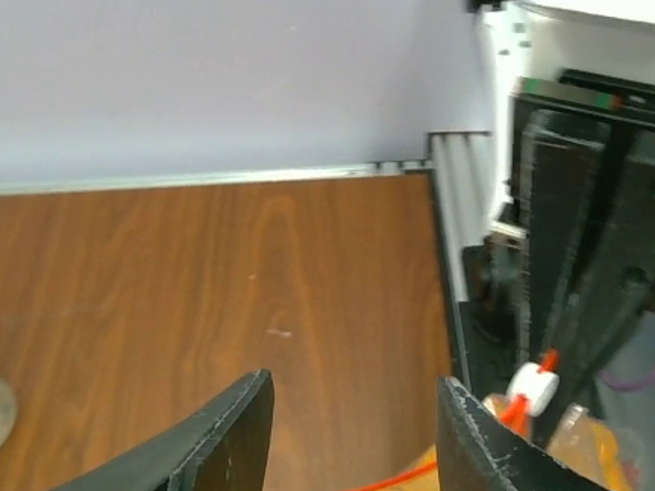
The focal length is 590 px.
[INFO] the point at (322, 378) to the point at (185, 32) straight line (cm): 40.7
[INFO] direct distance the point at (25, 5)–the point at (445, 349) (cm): 56.4
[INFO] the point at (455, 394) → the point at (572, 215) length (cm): 8.7
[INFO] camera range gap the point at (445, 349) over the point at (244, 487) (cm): 48.4
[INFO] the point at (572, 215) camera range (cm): 17.8
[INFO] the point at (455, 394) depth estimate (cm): 11.8
